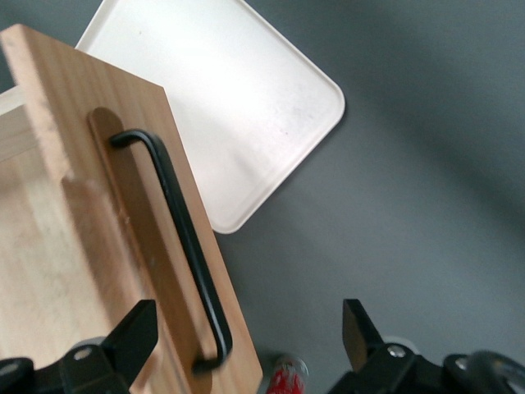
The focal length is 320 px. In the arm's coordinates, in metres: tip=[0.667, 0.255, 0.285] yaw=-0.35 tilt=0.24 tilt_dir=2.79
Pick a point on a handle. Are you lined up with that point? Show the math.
Handle: pixel (125, 139)
Where the gripper would land: (310, 207)
Gap right in the picture ≈ -0.088 m
Gap up in the picture ≈ 0.086 m
Picture right, in the arm's axes = (cos(yaw), sin(yaw)) = (cos(-0.35), sin(-0.35)) = (0.939, -0.343)
Picture up, in the arm's axes = (-sin(yaw), cos(yaw)) = (0.343, 0.939)
Move = gap right * picture right + gap up * picture up = -0.088 * (0.939, -0.343) + 0.086 * (0.343, 0.939) = (-0.053, 0.111) m
Target = tip + move = (0.667, 0.255) + (-0.053, 0.111) = (0.614, 0.366) m
Distance to move = sqrt((-0.053)^2 + 0.111^2) = 0.123 m
Lined up (within 0.02 m)? 0.123 >= 0.02, so no
